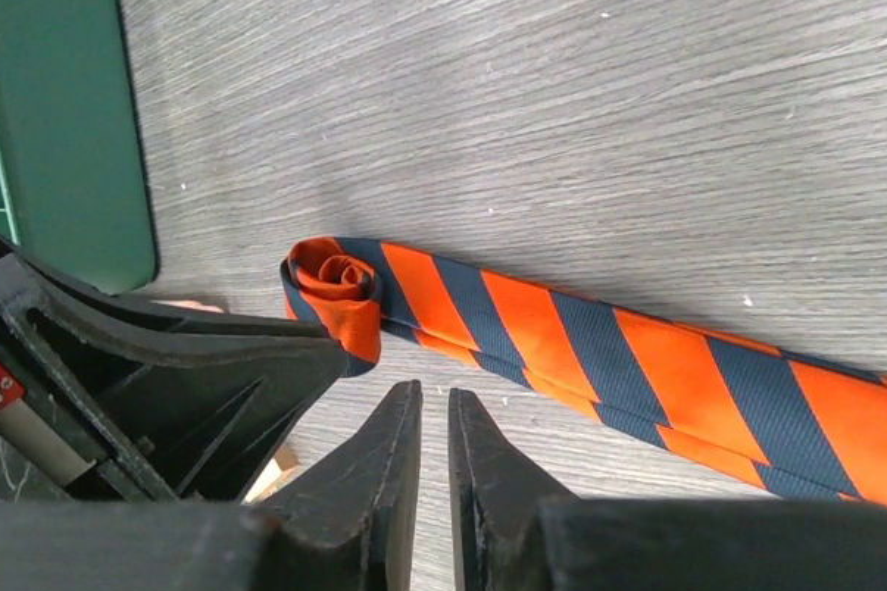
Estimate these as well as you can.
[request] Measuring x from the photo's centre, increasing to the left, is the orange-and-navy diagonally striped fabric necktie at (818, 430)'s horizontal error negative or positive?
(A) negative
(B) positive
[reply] (A) negative
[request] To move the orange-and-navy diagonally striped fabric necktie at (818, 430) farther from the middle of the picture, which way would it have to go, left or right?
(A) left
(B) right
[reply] (B) right
